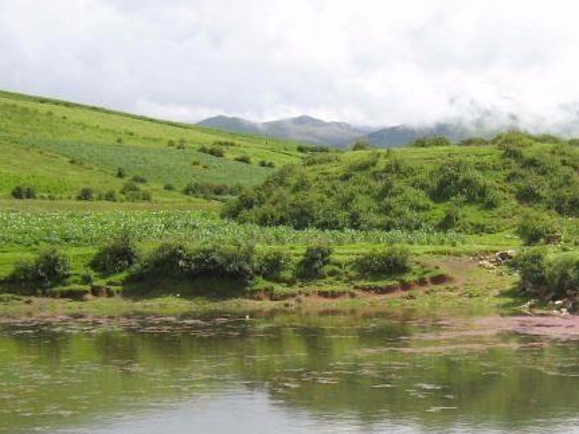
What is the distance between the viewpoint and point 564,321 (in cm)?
4399

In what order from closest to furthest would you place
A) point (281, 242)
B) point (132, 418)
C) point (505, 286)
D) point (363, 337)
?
point (132, 418) < point (363, 337) < point (505, 286) < point (281, 242)

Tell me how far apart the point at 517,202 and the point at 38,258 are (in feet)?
127

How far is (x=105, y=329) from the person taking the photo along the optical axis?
45.1 m

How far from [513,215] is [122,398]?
49.6 m

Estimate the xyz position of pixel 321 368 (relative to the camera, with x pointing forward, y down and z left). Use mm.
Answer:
(33404, 5487, -1161)

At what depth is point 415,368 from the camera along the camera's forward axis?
32.8 m

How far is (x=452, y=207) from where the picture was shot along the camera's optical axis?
75.6 metres

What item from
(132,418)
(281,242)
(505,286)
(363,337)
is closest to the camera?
(132,418)

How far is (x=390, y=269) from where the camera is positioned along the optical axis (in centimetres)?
5615

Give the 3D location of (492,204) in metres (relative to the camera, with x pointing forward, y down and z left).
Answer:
(75.33, -1.01, -16.55)

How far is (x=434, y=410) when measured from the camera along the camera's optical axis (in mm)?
25811

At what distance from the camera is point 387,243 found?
6176 centimetres

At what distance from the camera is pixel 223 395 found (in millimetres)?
29020

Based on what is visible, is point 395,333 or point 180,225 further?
point 180,225

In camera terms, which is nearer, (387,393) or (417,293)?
(387,393)

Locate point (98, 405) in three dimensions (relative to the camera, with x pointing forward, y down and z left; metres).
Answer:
(27.82, 5.59, 5.65)

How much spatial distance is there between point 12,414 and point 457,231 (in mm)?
49463

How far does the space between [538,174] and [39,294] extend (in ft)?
143

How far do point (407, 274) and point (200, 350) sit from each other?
2014 centimetres

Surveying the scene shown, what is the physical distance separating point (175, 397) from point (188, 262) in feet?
89.9

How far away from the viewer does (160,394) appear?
29.4 m

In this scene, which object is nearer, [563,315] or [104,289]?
[563,315]
